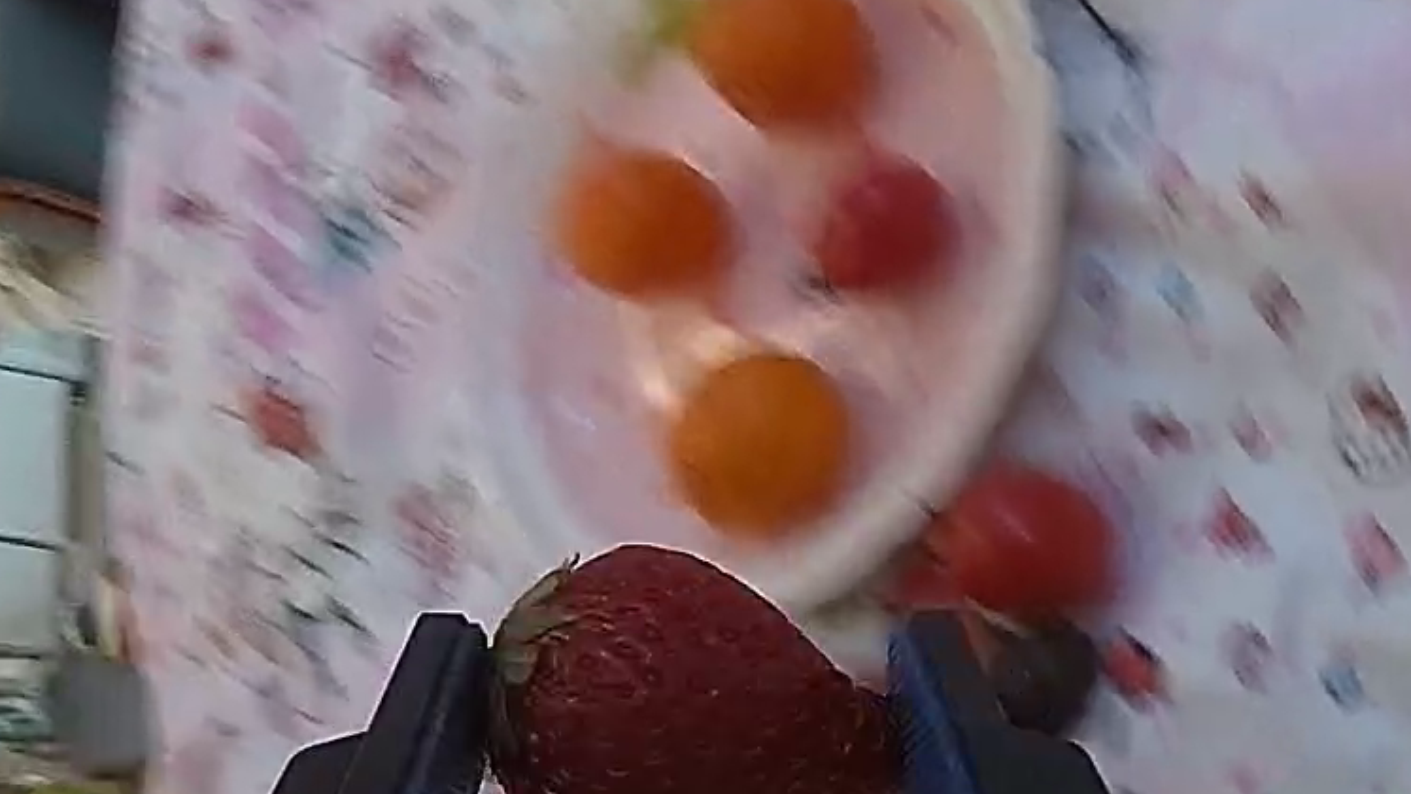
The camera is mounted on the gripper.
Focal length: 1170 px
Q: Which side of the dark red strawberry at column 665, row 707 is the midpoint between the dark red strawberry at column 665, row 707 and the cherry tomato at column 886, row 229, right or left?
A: Right.
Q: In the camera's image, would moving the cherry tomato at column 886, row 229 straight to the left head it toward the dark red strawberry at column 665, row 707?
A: Yes.
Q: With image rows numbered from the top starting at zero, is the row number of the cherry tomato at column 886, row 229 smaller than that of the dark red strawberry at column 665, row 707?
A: Yes.
